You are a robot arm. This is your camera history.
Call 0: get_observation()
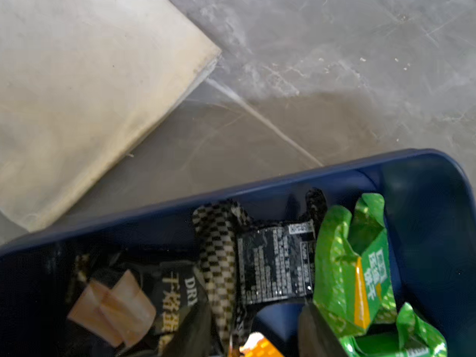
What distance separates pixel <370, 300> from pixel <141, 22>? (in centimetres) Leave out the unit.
17.5
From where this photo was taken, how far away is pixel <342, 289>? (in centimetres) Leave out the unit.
11.3
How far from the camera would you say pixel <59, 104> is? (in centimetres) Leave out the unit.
12.6
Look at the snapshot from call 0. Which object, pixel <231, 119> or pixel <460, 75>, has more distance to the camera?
pixel <460, 75>
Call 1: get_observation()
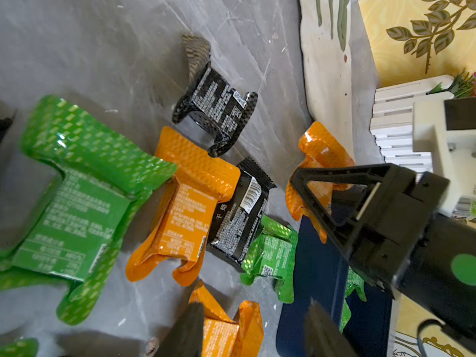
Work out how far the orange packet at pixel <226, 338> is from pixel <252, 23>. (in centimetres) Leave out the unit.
24.7
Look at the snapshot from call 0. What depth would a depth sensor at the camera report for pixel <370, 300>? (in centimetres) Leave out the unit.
11.5
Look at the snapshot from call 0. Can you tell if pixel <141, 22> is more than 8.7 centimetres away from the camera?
Yes
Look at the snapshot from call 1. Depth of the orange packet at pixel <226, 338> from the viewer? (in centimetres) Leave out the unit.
18.9
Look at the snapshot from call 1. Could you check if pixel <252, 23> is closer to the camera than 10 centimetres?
No
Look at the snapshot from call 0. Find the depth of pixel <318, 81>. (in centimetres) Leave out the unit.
16.5
